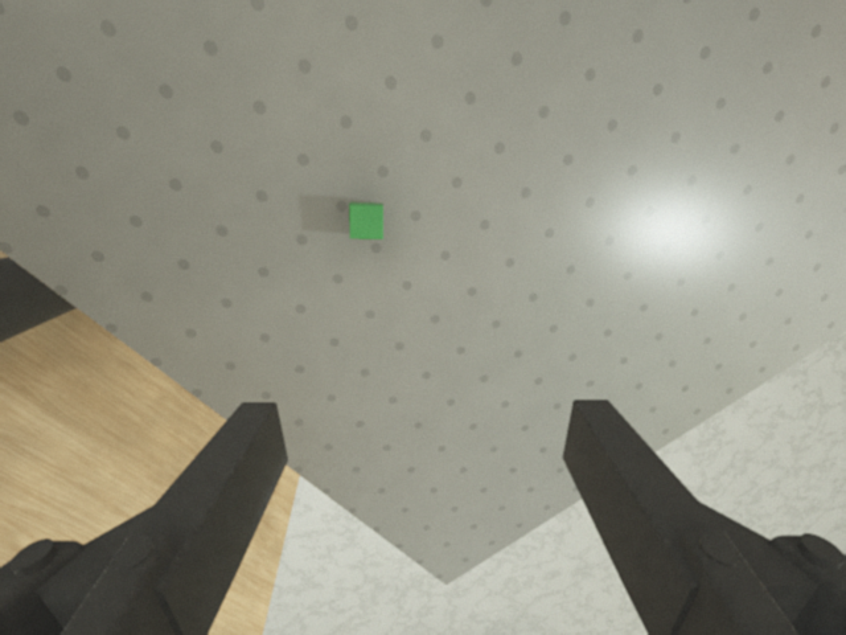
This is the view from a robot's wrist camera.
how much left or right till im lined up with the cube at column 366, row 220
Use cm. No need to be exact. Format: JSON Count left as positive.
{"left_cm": 4}

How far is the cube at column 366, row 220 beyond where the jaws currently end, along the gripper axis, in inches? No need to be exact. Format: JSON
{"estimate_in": 6}

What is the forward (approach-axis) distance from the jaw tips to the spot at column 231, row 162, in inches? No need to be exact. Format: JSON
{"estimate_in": 6}

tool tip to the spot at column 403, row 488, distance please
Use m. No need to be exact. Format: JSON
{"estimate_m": 0.27}

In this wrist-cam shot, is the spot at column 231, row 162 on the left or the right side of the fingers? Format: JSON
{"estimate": "left"}

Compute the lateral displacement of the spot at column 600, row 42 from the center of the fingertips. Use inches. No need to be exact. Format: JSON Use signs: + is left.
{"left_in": -4}

